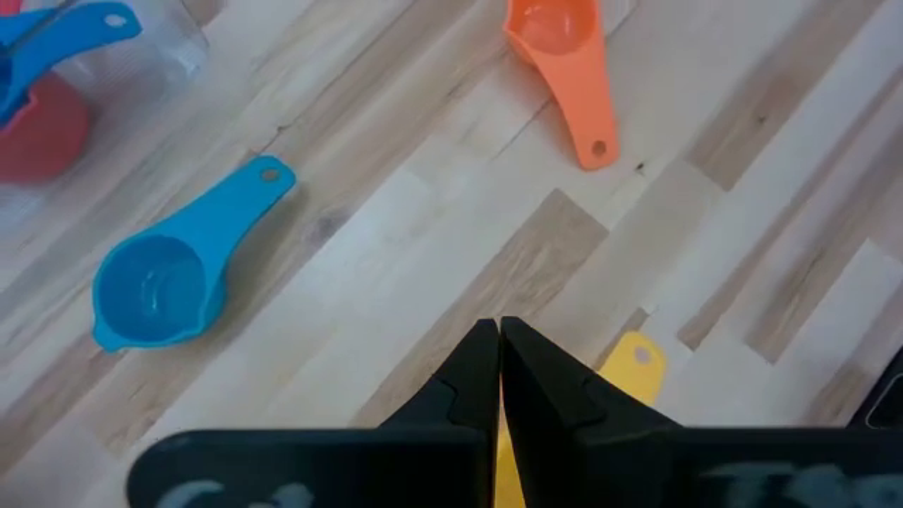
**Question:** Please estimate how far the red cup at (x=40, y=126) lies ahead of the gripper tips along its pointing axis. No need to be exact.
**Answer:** The gripper's remaining advance to be level with the red cup at (x=40, y=126) is 18 cm.

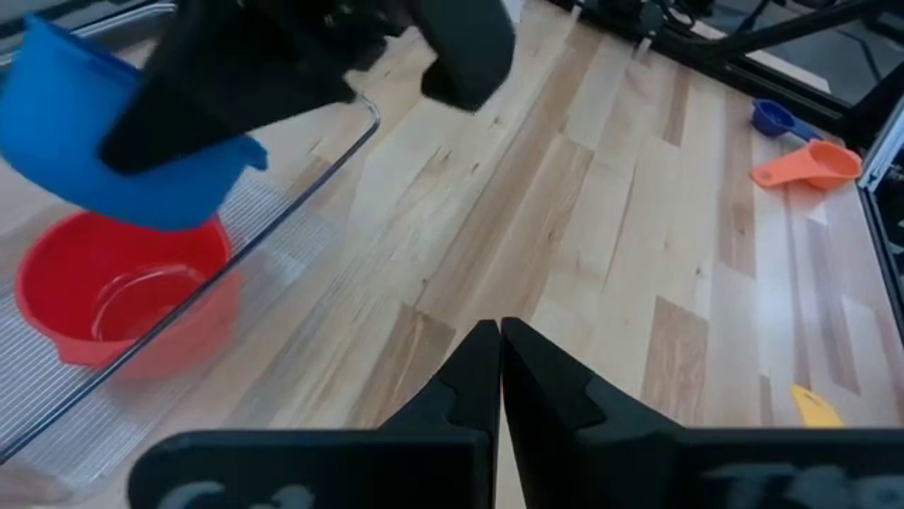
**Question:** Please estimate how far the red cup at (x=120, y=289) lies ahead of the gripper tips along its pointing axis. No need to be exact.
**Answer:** The gripper's remaining advance to be level with the red cup at (x=120, y=289) is 14 cm.

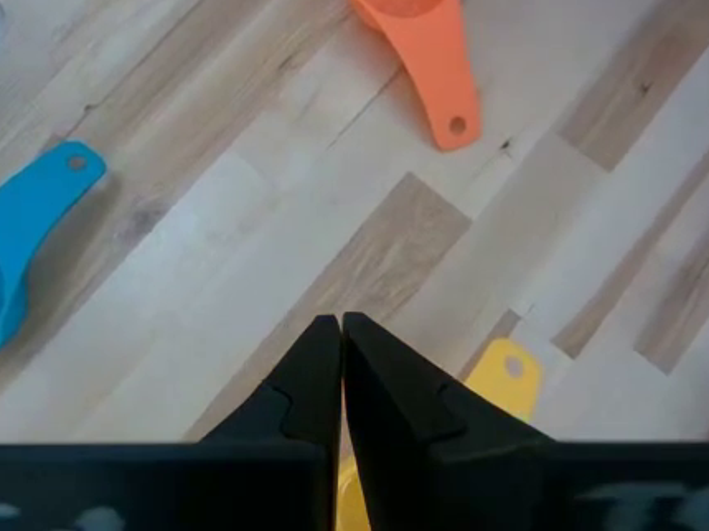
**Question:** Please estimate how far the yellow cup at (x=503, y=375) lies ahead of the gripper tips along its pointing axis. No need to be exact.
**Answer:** The gripper's remaining advance to be level with the yellow cup at (x=503, y=375) is 12 cm.

